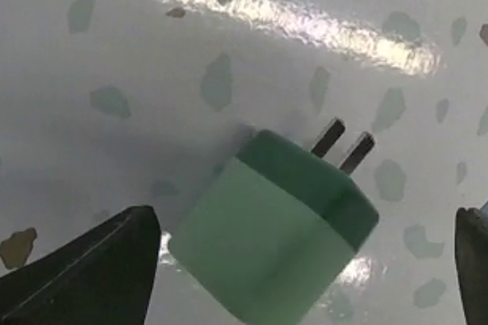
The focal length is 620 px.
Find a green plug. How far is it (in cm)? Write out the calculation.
Pixel: (284, 216)
Edges: (229, 165), (346, 262)
Apparent size = √((346 − 229)² + (262 − 165)²) = 152 px
True size ≈ 4.4 cm
Distance from the camera = focal length × true size ÷ apparent size = 620 × 4.4 ÷ 152 = 17.9 cm
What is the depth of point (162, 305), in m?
0.189
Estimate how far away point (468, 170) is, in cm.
22.7
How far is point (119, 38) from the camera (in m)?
0.172
